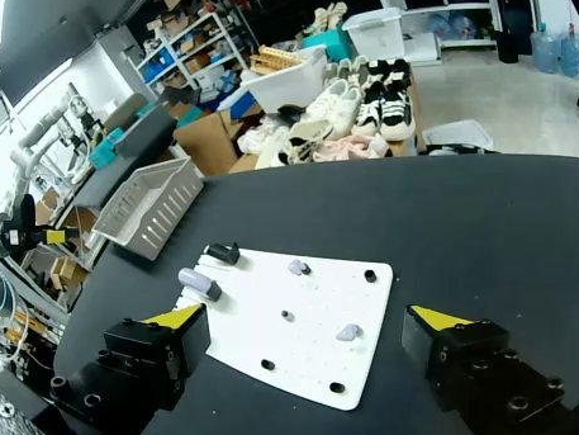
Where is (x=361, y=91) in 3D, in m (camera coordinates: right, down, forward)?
(0.288, -0.510, 0.972)

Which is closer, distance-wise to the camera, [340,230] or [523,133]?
[340,230]

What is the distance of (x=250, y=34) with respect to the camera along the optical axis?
9.882 ft

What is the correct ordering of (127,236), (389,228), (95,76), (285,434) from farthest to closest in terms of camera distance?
1. (95,76)
2. (127,236)
3. (389,228)
4. (285,434)

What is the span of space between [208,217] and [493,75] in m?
2.533

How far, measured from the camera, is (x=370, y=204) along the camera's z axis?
13.68 inches

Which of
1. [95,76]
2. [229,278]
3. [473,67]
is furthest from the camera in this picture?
[95,76]

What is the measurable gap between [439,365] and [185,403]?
33.5 centimetres

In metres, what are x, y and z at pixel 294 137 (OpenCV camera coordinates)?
(0.014, -0.254, 0.825)

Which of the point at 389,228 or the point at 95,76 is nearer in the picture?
the point at 389,228

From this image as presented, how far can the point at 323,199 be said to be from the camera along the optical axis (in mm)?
394

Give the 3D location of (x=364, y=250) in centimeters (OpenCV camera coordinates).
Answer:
(8.8, 4.0, 30.7)

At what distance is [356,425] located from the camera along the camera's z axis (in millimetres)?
185

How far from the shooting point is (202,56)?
3.359 meters

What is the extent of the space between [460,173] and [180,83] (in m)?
4.701

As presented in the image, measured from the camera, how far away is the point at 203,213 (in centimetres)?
52.9

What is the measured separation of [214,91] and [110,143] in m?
1.988

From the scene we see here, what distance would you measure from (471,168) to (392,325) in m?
0.240

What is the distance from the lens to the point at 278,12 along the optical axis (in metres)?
3.008

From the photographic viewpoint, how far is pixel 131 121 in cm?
300.2

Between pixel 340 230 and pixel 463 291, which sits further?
pixel 340 230

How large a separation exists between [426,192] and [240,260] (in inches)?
10.81

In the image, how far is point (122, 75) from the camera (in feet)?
12.322
